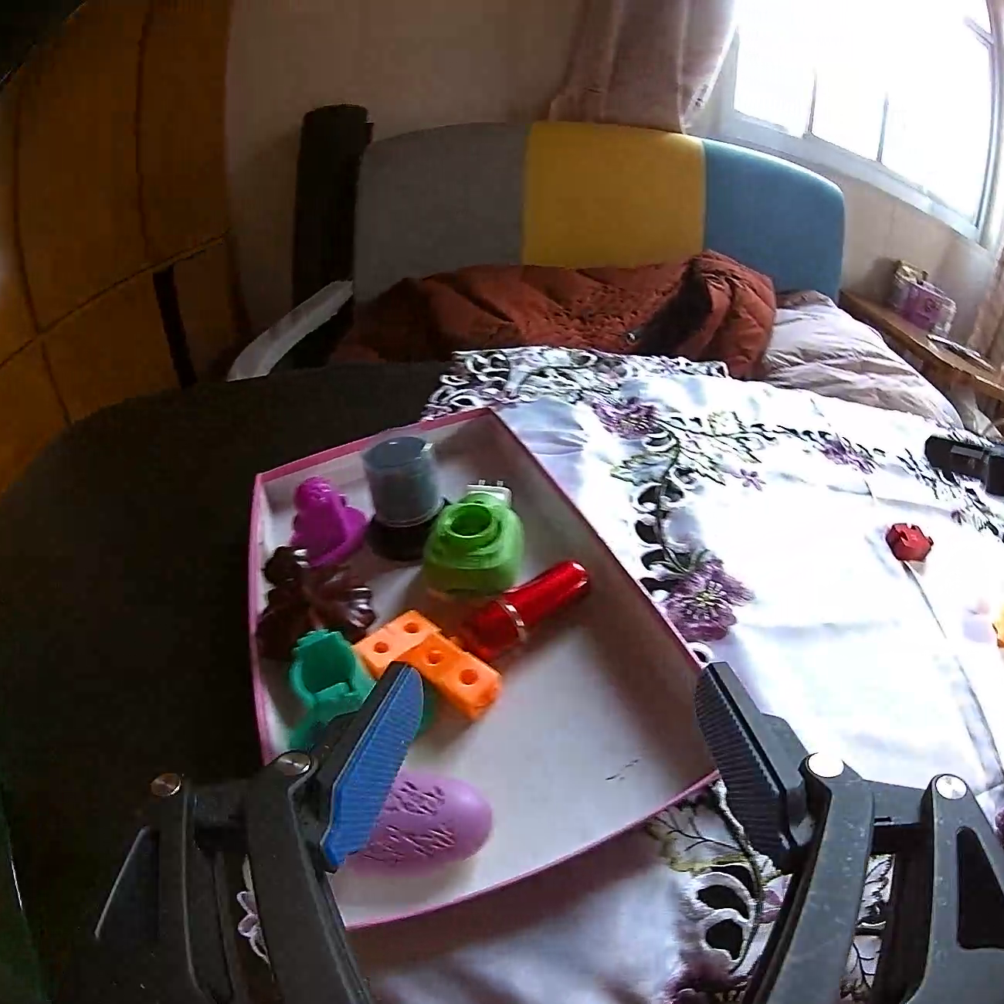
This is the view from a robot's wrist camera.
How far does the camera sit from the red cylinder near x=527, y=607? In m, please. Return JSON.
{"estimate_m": 0.230}
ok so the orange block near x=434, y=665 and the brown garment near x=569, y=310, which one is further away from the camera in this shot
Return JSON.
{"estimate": "brown garment"}
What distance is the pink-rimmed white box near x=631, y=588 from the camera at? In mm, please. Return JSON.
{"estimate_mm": 237}
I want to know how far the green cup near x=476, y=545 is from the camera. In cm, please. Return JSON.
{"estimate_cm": 23.8}
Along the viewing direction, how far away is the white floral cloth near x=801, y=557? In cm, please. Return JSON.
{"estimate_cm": 30.4}
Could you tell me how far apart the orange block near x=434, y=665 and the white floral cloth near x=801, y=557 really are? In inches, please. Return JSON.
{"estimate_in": 9.9}
